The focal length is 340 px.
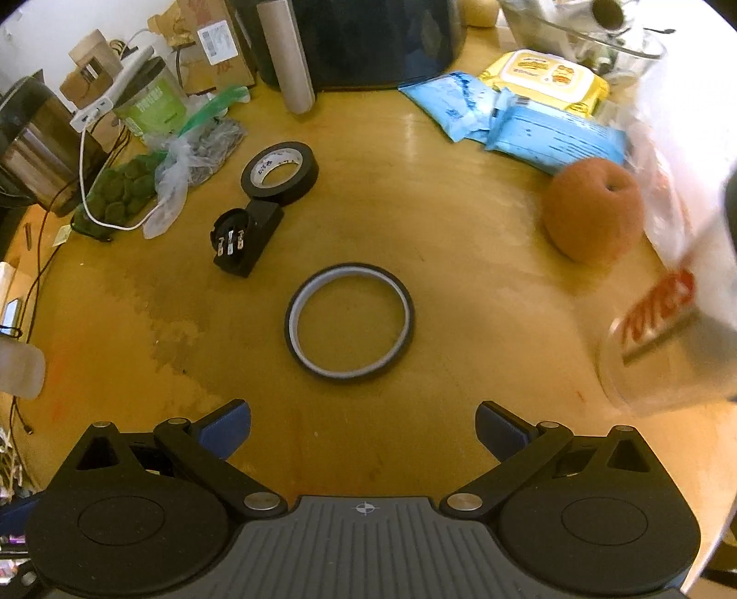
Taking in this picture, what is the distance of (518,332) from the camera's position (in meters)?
0.215

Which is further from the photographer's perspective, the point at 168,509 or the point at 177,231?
the point at 177,231

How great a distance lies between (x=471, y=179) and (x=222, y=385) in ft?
0.856

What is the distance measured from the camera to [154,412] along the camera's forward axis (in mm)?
247

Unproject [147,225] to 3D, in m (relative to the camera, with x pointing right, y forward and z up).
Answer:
(-0.241, 0.319, 0.106)

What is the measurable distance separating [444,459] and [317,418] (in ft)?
0.285

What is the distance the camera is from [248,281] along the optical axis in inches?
10.67

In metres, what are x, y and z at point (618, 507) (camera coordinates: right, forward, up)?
(0.047, 0.044, -0.035)

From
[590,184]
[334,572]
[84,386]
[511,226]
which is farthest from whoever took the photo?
[84,386]

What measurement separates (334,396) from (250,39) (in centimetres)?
40.9

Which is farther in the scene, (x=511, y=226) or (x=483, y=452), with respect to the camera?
(x=511, y=226)

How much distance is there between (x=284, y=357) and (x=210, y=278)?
0.353 ft

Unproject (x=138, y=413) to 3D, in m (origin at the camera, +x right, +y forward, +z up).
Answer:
(-0.199, 0.250, -0.082)

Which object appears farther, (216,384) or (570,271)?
(216,384)

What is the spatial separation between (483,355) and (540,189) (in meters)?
0.155

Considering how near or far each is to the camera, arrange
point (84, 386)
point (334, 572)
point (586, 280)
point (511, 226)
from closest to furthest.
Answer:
point (334, 572) < point (586, 280) < point (511, 226) < point (84, 386)

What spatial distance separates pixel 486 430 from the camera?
12.1cm

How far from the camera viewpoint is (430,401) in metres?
0.212

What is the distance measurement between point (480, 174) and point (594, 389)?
19.3 cm

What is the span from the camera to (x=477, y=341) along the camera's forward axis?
21.9 cm

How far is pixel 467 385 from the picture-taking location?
0.692 feet

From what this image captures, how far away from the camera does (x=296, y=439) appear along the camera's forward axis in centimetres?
22.0

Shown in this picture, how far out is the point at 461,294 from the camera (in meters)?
0.233
